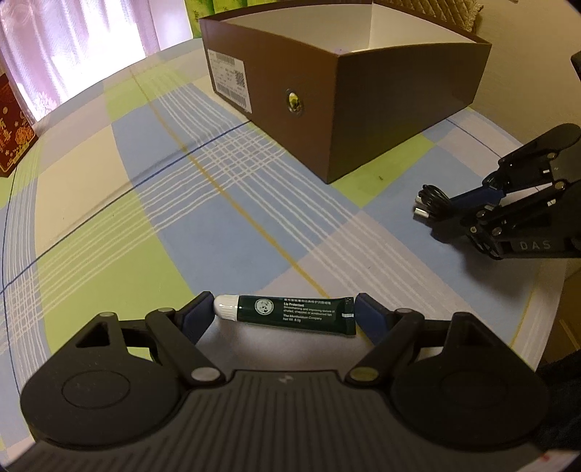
Question: Tell me how far into the scene the brown box at (x=399, y=109) sits, measured from the camera.
Answer: 21.6 cm

Question: Compute the norm of the vector from the brown box at (x=399, y=109) to the paper label at (x=230, y=77).
Answer: 18.7 cm

Question: From the camera, how far is the paper label at (x=230, y=77)?
Answer: 26.8 cm

Question: Tell me which of the matt checked cloth at (x=255, y=188) and the lip balm tube at (x=293, y=314) sits nearer to the lens.
Answer: the lip balm tube

Question: Of the spot at pixel (x=420, y=261) and the spot at pixel (x=280, y=304), is the latter farther from the camera?
Answer: no

